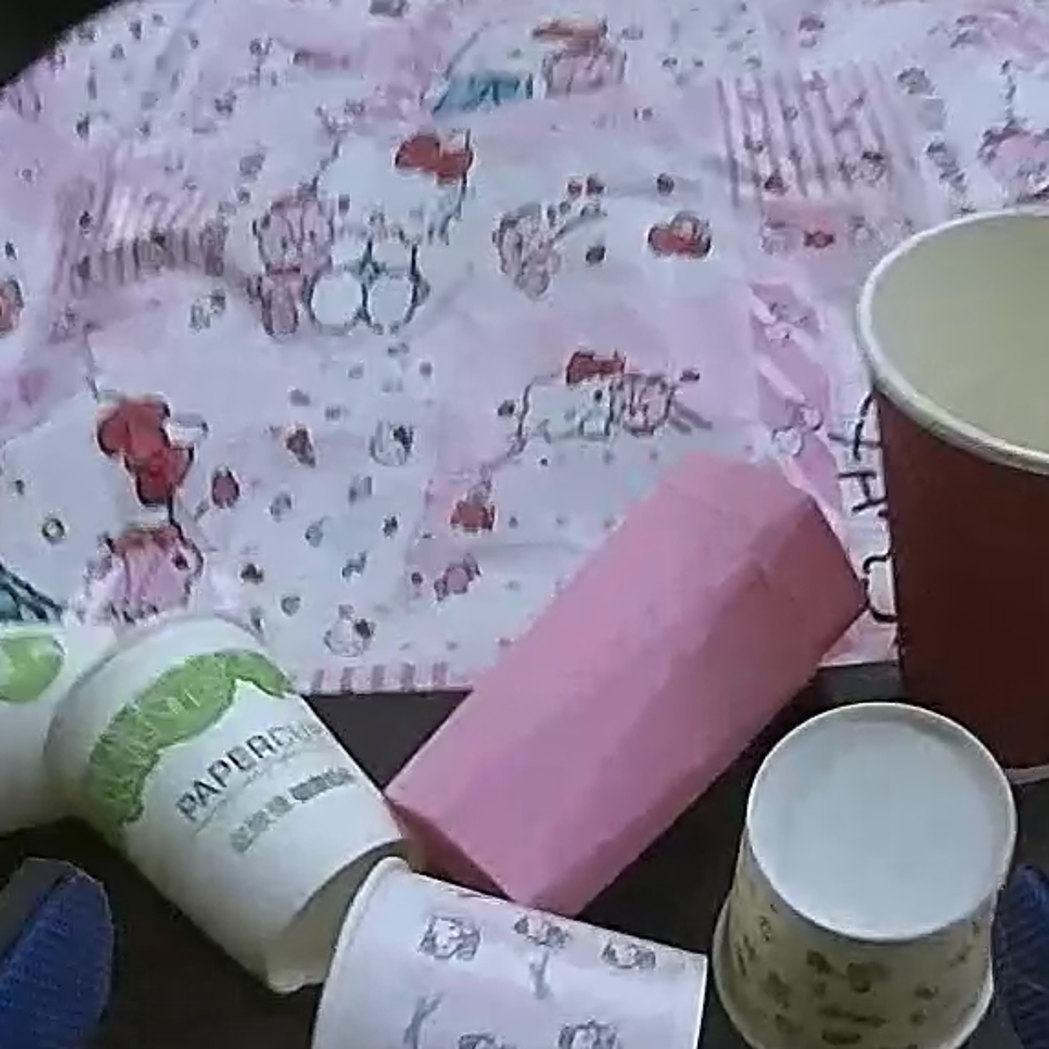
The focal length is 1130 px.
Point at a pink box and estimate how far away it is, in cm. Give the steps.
Position in the image: (632, 681)
Endpoints: (543, 611), (725, 774)
Size in the image = sqrt((725 - 543)^2 + (774 - 611)^2) = 244 px
Real size ≈ 5.8 cm
Depth = focal length * real size / size in the image = 1130 * 5.8 / 244 = 26.9 cm
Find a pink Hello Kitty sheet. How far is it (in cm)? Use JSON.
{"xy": [963, 125], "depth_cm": 45.6}
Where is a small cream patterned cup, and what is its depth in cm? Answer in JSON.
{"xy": [861, 919], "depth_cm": 19.2}
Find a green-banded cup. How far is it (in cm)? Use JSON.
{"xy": [220, 784], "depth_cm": 24.7}
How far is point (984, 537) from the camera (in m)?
0.207
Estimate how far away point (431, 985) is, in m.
0.203
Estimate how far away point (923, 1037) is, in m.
0.222
